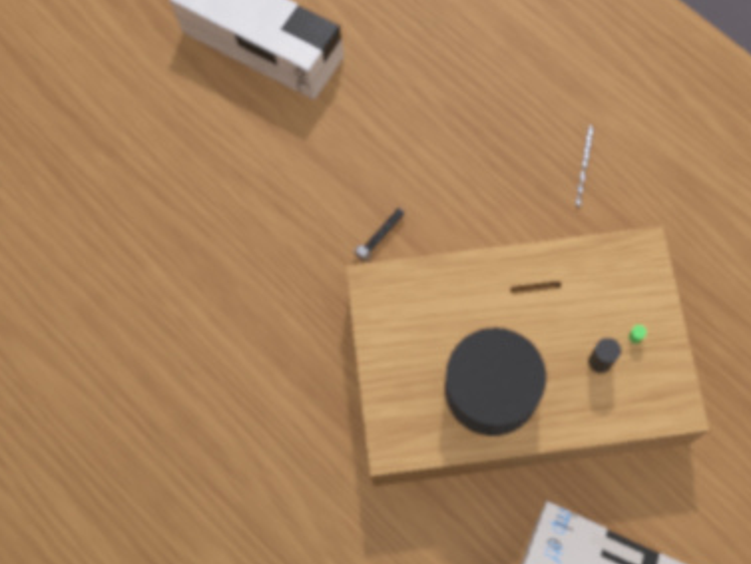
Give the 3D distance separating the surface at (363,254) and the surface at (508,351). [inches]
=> 5 in
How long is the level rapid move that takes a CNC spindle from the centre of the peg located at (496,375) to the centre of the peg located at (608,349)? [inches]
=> 2 in
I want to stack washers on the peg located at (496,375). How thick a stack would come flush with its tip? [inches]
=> 1 in
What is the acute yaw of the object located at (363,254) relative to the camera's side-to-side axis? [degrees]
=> 50 deg
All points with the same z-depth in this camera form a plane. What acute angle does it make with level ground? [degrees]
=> 21 deg
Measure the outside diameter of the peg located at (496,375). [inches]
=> 2 in
